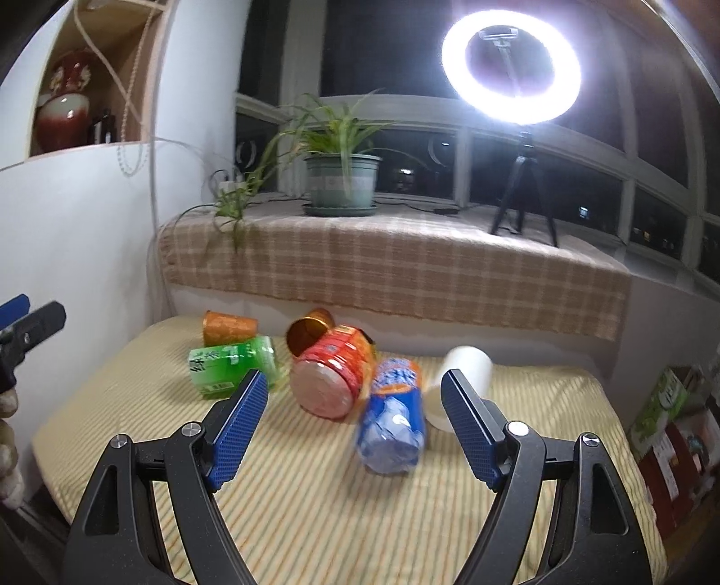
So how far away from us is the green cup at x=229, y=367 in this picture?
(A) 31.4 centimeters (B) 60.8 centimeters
A
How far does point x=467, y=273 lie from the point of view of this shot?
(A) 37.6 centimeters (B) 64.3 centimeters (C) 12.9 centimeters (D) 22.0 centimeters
A
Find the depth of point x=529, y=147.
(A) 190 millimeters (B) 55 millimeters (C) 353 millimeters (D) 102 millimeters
C
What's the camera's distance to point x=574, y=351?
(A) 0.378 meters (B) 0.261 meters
A
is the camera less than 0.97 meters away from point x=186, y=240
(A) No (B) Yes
B
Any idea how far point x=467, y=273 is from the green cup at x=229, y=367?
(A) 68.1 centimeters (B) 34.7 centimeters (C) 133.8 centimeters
B
